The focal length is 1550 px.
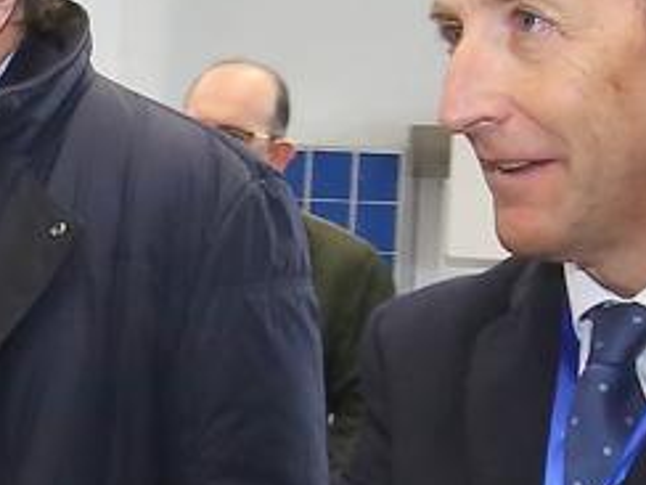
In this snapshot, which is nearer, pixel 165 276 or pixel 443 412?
pixel 443 412

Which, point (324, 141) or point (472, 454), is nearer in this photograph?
point (472, 454)

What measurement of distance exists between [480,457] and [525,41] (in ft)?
1.05

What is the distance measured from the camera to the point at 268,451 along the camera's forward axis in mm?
1687

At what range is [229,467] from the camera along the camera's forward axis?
1666mm

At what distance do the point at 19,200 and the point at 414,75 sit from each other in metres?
11.3

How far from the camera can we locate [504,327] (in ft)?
4.16

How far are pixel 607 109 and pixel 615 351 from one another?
0.19 meters

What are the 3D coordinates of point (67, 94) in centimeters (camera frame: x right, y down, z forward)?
(-28, -16, 173)

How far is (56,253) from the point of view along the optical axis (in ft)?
5.28

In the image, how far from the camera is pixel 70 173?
168cm

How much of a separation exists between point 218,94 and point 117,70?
311 inches

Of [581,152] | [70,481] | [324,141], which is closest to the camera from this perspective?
[581,152]

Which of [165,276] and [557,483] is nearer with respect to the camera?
[557,483]

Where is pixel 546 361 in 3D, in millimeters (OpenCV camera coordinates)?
(178, 95, 1231)

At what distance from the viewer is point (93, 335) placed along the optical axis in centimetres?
164

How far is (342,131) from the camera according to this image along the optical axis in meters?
12.9

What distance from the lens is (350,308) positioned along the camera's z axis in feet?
11.2

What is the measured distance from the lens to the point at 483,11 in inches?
46.3

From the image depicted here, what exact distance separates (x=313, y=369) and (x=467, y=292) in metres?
0.48

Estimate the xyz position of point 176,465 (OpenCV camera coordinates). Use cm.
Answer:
(-16, 24, 167)

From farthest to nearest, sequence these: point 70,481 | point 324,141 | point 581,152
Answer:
point 324,141 → point 70,481 → point 581,152

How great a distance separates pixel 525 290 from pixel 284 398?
0.49m
